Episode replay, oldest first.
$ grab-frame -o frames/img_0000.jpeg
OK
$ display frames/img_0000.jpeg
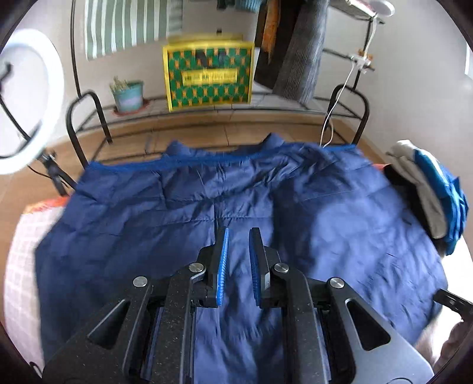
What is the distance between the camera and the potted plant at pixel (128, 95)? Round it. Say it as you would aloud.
fifty-eight centimetres

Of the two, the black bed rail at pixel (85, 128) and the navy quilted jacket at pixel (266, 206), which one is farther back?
the black bed rail

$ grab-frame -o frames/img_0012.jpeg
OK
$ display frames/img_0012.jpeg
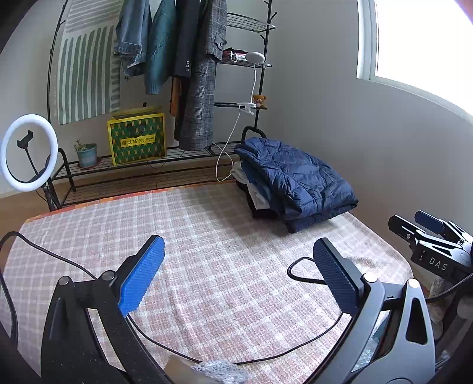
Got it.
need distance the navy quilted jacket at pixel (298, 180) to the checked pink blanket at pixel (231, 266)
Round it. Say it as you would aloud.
twenty-seven centimetres

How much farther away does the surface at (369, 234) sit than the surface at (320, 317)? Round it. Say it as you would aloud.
twenty centimetres

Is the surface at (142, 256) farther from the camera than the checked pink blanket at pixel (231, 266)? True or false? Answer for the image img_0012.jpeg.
false

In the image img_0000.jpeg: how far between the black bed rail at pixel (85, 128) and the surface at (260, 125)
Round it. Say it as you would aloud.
ninety-three centimetres

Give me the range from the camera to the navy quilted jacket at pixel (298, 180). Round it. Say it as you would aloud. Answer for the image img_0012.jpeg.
forty-six centimetres

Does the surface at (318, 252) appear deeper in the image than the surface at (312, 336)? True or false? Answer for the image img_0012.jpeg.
false

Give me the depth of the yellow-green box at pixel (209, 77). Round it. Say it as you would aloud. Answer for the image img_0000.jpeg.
fifty-seven centimetres

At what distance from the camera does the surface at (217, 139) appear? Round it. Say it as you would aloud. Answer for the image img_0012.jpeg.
one hundred thirty-nine centimetres

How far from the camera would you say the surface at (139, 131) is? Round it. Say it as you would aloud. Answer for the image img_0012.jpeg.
eighty-five centimetres

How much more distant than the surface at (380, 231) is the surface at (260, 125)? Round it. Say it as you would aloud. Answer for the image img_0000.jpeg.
eighty-one centimetres

